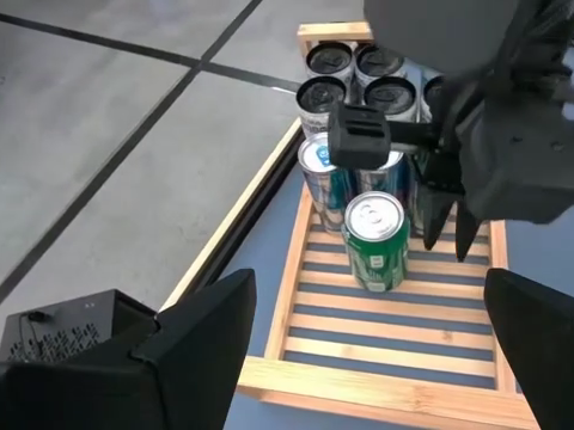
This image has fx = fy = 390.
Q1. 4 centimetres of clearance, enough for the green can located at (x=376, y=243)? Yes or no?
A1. No

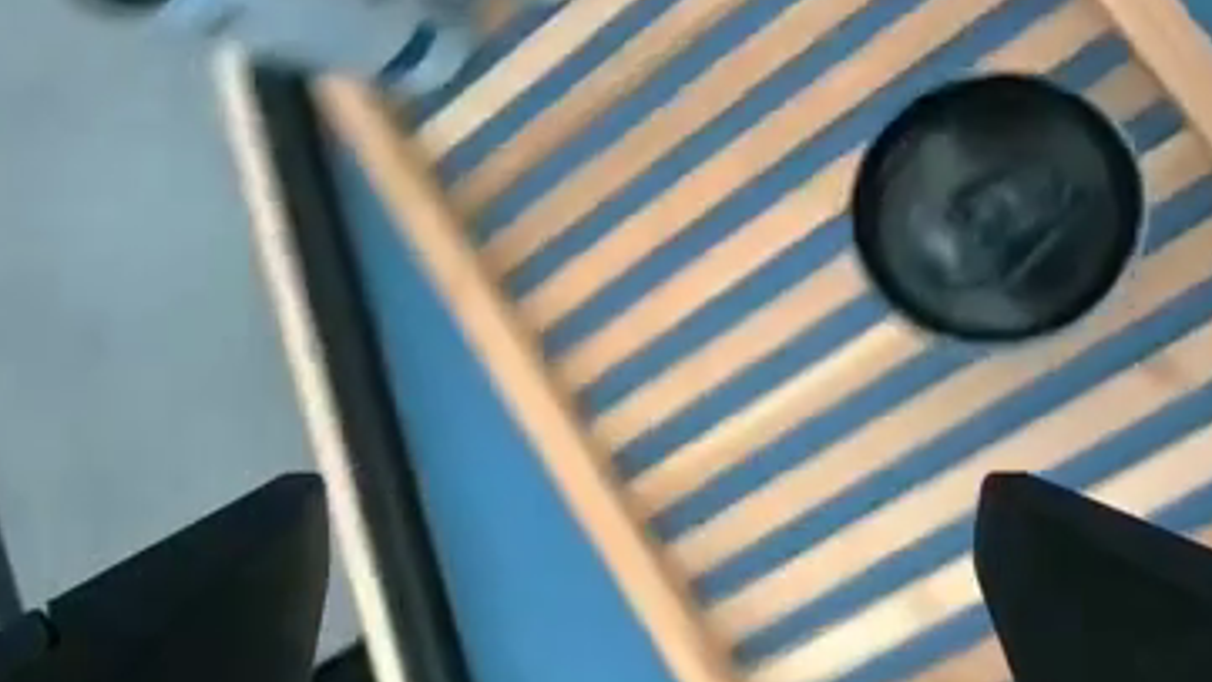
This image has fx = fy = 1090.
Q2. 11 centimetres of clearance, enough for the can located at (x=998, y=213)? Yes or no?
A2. Yes

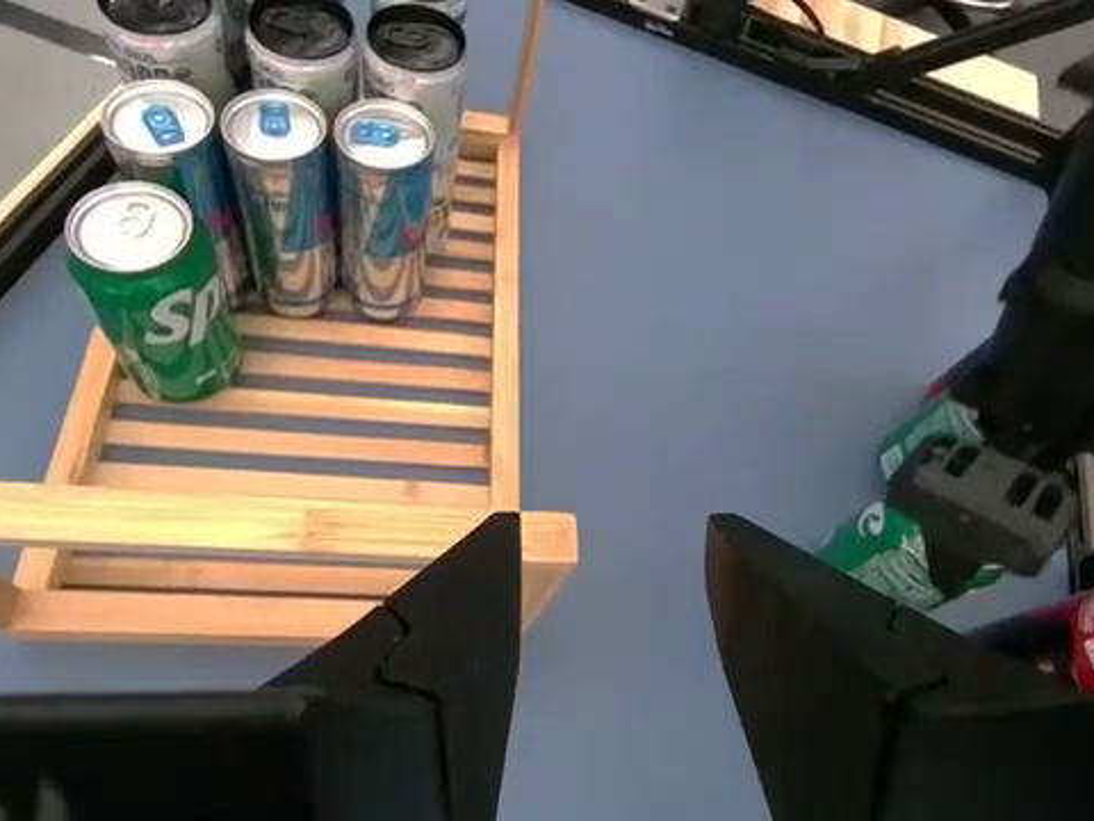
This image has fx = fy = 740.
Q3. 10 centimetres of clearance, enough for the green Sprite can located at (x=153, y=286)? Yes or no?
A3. Yes

